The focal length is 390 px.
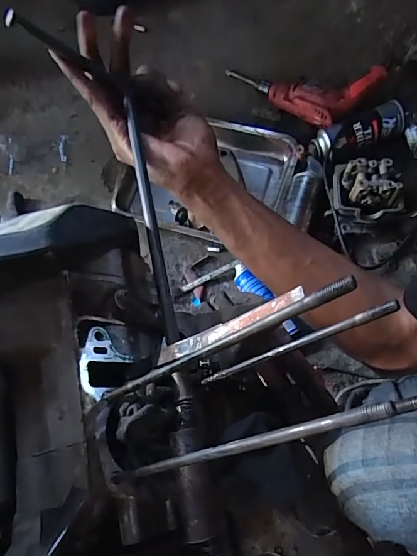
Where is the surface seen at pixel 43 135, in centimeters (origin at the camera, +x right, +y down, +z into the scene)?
(-38.6, -32.4, 102.6)

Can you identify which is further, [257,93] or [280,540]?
[257,93]

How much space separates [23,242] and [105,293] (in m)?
0.065

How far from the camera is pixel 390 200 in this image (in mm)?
709

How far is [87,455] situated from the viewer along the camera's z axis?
0.740 feet

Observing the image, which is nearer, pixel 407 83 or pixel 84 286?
pixel 84 286

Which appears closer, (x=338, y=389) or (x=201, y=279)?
(x=338, y=389)

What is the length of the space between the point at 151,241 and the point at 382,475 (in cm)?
23.8

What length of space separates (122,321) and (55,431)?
0.086 metres

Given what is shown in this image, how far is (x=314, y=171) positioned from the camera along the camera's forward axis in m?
0.802

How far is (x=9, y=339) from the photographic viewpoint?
0.252m

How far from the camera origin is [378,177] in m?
0.706

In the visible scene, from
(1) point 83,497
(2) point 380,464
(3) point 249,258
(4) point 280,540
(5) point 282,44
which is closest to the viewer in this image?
(1) point 83,497

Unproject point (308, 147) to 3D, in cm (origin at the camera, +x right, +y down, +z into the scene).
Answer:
(20.5, -25.4, 81.5)

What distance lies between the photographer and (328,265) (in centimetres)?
37.8

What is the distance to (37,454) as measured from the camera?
24.2 cm

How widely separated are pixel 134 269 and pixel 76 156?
73.6 centimetres

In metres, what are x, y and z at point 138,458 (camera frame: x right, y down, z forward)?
(-0.044, 0.116, 0.239)

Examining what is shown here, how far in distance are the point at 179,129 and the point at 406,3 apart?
89.5 centimetres

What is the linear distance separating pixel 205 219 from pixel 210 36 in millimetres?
853

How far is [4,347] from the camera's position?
0.249 metres

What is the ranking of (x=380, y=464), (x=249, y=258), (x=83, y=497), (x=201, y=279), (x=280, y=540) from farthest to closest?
(x=201, y=279), (x=249, y=258), (x=280, y=540), (x=380, y=464), (x=83, y=497)

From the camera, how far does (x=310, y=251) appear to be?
38.0 cm
